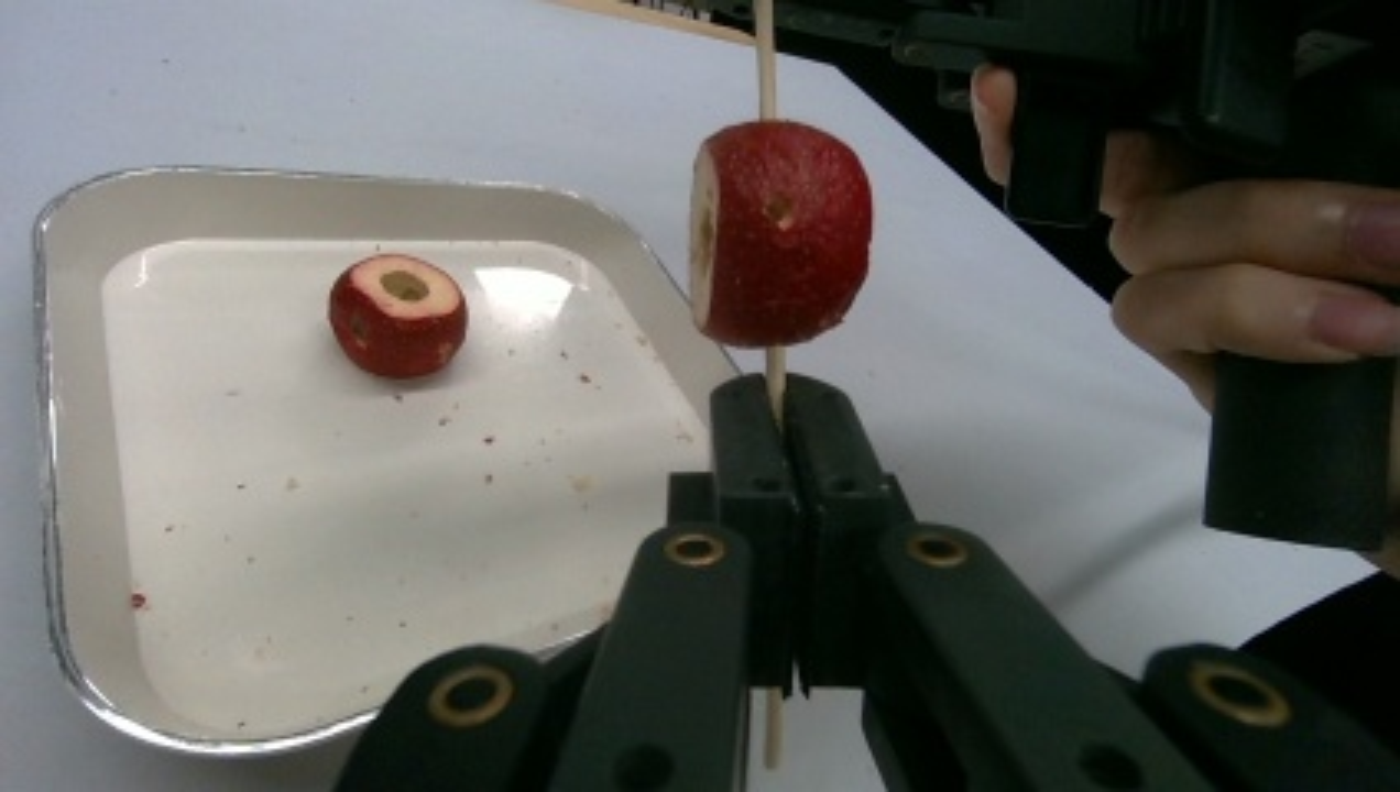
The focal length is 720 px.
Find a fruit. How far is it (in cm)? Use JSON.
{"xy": [780, 193], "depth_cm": 8.1}
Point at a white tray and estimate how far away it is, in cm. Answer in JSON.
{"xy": [321, 519], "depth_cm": 14.6}
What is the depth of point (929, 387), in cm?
28.1
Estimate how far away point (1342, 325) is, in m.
0.108
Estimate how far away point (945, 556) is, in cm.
7.0
